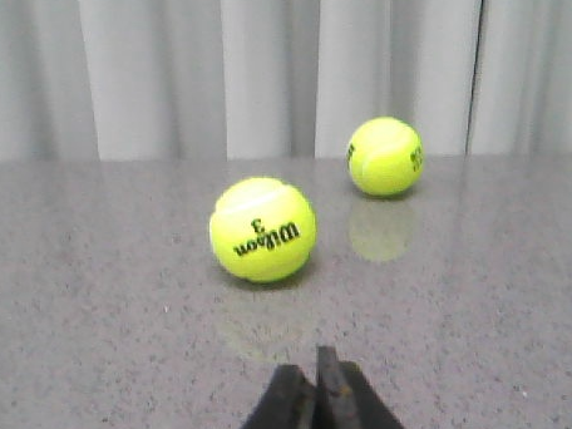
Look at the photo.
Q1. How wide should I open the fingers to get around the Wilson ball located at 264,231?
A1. about 6.9 centimetres

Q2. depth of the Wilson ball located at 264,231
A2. about 37.3 centimetres

